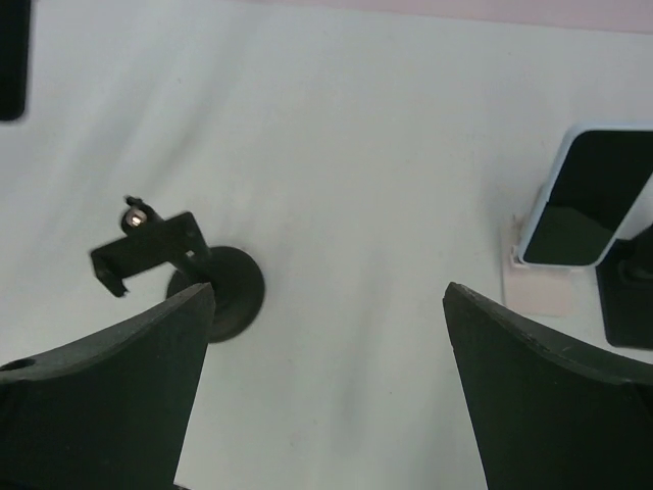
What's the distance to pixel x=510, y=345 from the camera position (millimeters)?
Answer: 95 mm
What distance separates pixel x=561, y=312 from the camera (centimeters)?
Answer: 40.7 cm
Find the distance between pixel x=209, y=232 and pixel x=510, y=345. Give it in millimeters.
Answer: 439 mm
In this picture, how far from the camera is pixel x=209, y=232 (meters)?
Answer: 0.488 m
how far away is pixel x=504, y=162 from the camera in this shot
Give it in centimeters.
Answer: 49.5 cm
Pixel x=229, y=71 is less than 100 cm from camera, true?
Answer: Yep
